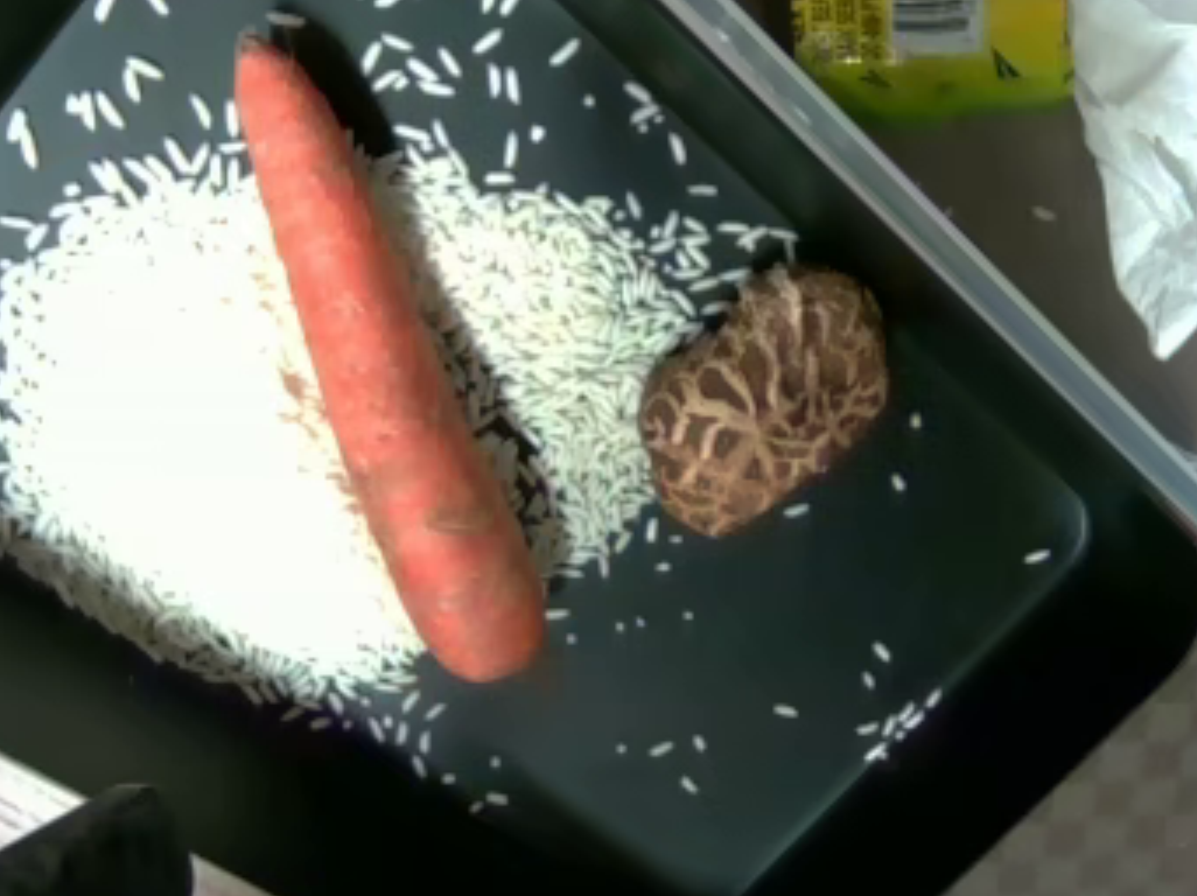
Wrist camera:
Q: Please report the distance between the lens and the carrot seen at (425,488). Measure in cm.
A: 22.7
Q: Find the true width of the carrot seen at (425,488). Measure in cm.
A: 2.3
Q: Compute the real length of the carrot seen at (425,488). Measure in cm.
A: 13.2
